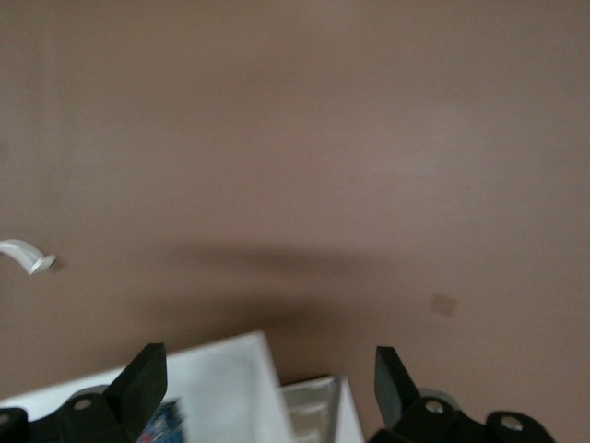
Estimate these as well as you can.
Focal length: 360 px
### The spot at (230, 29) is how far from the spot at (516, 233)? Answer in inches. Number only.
18.1

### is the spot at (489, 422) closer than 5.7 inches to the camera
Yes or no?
yes

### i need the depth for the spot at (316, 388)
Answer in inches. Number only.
19.0

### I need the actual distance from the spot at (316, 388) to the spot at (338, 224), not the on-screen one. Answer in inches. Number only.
8.8

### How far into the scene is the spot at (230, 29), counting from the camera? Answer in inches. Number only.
19.2

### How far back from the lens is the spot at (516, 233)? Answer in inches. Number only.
17.2

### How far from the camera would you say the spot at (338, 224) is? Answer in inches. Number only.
18.6

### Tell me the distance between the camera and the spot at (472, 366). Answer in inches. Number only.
17.8

